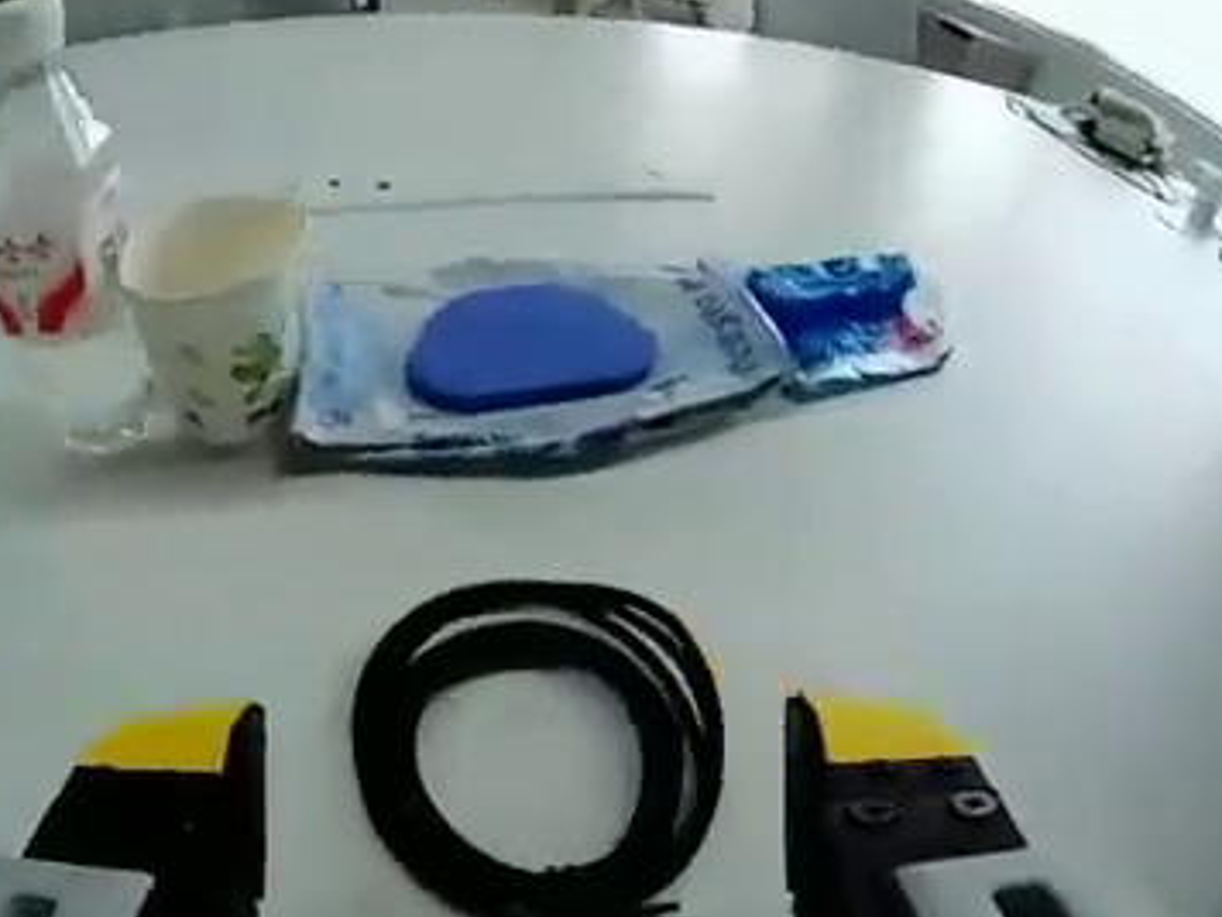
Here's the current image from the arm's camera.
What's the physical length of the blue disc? 10.7 cm.
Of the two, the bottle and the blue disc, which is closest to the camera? The bottle.
